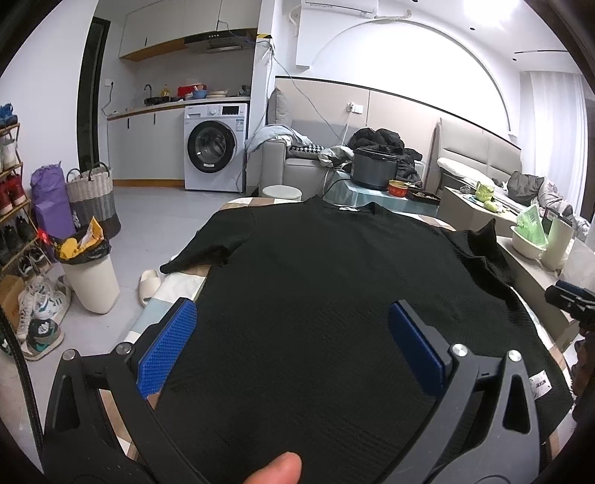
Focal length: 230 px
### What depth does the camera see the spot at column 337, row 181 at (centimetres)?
I'd say 159.6 cm.

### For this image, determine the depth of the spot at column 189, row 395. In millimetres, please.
It's 204 mm away.

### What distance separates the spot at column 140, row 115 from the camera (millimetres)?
Maybe 2065 mm.

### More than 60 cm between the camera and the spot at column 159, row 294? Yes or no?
No.

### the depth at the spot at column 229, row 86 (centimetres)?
It's 233.4 cm away.

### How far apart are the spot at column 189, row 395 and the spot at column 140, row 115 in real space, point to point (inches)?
Looks like 118.0 in.

